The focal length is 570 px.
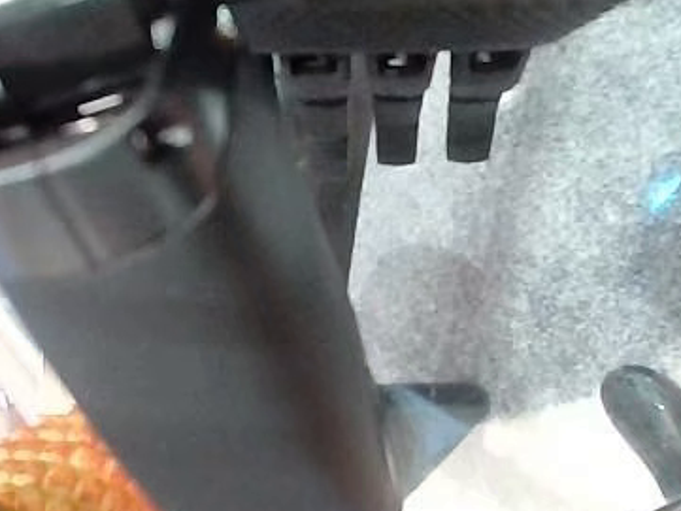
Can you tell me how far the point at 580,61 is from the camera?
44.8 centimetres

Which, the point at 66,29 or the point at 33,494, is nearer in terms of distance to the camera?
the point at 66,29

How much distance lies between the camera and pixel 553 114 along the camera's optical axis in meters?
0.464

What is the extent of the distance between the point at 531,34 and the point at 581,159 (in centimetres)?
43.1

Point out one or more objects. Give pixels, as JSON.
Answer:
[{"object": "pineapple", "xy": [55, 502]}]

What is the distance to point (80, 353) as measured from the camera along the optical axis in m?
0.063

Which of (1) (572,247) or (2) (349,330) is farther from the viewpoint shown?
(1) (572,247)

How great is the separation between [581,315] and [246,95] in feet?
1.515

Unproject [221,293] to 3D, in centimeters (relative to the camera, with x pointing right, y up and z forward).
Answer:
(-1.3, -0.4, 6.1)

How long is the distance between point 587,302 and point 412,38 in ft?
1.471

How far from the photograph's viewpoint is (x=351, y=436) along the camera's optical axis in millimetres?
85

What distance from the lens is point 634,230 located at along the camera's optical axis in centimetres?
43.5

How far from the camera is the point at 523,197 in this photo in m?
0.486

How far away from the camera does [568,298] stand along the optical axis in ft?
1.551

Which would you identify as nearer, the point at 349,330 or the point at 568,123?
the point at 349,330

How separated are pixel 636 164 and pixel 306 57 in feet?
1.323

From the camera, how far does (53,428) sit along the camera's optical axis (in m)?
0.286

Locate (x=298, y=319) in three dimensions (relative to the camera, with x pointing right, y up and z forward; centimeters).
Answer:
(-0.5, -0.7, 6.9)
